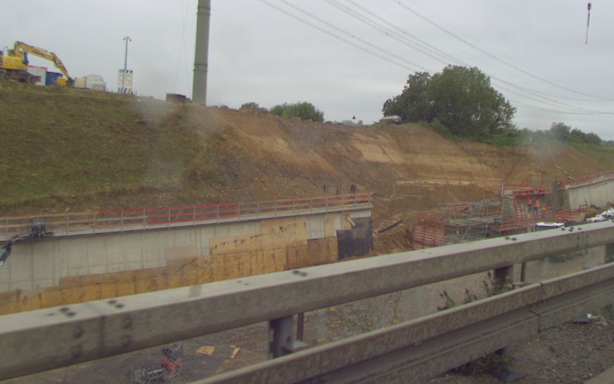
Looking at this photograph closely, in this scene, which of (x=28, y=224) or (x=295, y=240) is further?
(x=295, y=240)

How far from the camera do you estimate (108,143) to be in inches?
1889

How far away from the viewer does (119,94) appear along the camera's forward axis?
58.4m

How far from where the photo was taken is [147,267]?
4028 centimetres

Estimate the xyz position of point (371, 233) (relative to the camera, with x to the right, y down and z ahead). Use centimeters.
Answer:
(621, 382, 5613)

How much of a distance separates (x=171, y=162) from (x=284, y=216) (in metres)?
10.8

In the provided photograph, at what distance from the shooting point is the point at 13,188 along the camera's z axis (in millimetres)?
39358

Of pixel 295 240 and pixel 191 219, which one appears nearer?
pixel 191 219

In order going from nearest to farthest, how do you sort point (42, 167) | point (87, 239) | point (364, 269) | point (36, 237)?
point (36, 237), point (87, 239), point (42, 167), point (364, 269)

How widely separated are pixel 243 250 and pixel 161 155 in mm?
11496

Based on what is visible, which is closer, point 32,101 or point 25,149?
point 25,149

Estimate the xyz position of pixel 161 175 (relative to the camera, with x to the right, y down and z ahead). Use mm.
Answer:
(-12078, -1306, 47340)

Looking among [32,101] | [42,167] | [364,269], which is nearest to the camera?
[42,167]

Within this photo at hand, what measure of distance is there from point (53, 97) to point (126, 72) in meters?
12.6

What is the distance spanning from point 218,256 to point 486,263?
24672mm

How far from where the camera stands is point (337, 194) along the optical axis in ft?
172

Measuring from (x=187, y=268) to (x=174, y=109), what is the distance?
20795mm

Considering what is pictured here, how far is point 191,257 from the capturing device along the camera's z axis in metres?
42.6

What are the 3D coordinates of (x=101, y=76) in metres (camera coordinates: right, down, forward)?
(-26.30, -14.12, 72.08)

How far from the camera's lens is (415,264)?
5227cm

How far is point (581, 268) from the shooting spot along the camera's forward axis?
22686 mm

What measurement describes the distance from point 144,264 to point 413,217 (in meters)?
42.6

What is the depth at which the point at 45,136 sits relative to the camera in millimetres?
45156
